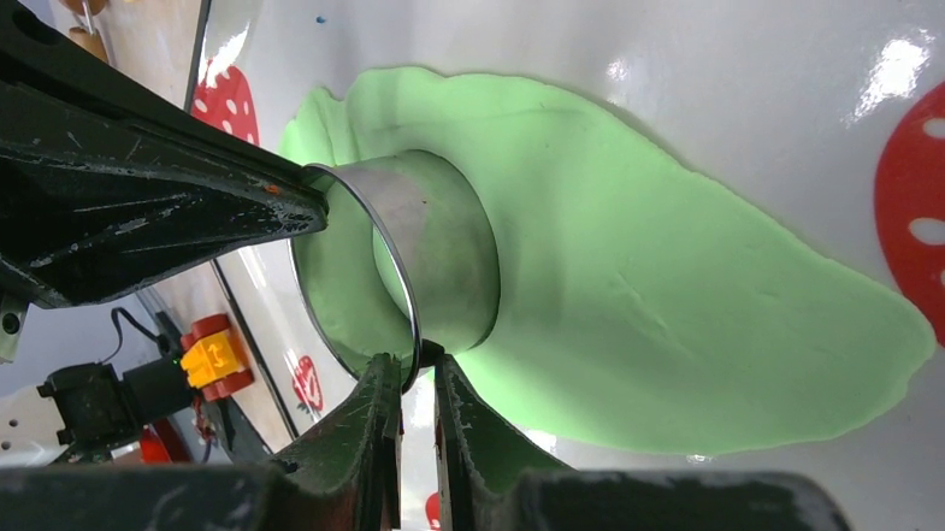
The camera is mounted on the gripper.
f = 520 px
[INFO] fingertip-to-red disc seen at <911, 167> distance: 4 inches
